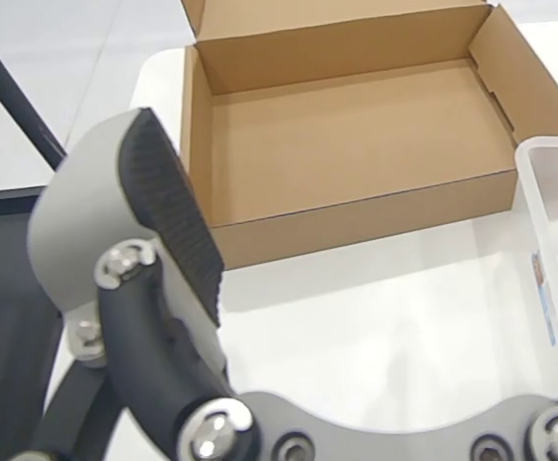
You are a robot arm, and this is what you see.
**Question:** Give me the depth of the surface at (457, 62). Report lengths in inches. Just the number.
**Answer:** 19.6

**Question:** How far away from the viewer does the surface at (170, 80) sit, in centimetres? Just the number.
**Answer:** 54.0

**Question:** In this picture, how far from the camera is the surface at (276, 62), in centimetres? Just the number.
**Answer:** 48.1

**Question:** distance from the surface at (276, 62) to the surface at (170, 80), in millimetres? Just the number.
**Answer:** 131

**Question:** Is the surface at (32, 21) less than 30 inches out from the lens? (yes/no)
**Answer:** no

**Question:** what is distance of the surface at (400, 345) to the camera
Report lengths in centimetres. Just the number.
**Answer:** 35.8

